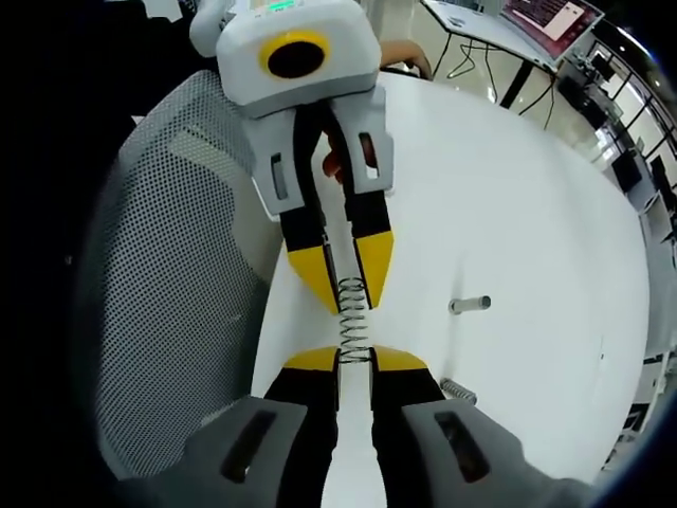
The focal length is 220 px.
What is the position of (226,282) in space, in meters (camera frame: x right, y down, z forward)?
(-0.121, 0.032, 0.203)

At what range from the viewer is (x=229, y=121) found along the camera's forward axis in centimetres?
16.2

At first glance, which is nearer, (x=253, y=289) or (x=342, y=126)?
(x=342, y=126)

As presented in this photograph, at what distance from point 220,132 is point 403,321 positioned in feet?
0.82

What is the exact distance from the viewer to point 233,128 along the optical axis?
0.558ft

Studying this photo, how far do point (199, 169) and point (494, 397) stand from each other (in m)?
0.38

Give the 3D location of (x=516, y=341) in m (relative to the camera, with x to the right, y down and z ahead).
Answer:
(0.201, 0.107, 0.191)

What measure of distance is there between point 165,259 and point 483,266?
0.31 meters

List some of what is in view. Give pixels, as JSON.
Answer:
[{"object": "spring", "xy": [352, 318]}]

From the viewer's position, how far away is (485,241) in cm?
22.9

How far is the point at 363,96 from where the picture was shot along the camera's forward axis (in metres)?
0.10

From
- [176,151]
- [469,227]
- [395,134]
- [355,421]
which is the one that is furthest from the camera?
[395,134]

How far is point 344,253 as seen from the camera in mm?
229

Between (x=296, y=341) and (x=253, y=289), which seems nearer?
(x=296, y=341)

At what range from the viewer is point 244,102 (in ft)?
0.26

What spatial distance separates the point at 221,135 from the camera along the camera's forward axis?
0.16 meters

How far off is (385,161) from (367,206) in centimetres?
2.7

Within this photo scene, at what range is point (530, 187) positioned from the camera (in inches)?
10.02
